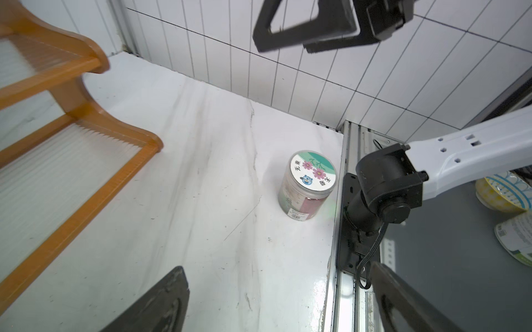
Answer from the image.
Does the container measure less than 50 millimetres from side to side? Reply YES or NO. Answer: NO
Length of the container? Answer: Around 112 millimetres, longest side.
How far does the container lie from the point of view of this shot? Answer: 266 millimetres, roughly.
